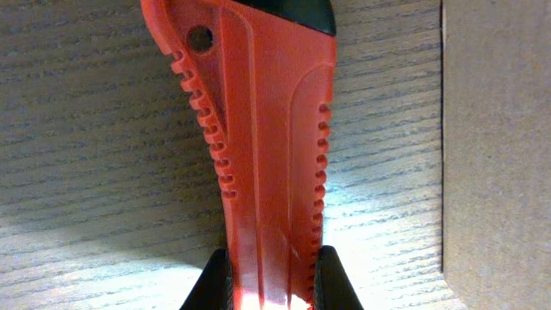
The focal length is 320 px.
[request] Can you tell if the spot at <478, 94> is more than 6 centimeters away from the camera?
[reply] yes
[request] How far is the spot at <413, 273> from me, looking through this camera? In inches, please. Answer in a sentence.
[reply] Seen from the camera, the spot at <413, 273> lies at a depth of 4 inches.
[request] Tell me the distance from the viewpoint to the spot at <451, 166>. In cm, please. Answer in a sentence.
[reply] Relative to the camera, the spot at <451, 166> sits at a depth of 9 centimeters.
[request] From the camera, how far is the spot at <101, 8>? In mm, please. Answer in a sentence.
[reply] Measured from the camera, the spot at <101, 8> is 69 millimeters away.
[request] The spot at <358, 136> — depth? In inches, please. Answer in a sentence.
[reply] The distance from the camera to the spot at <358, 136> is 4 inches.
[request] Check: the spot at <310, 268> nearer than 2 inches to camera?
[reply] no
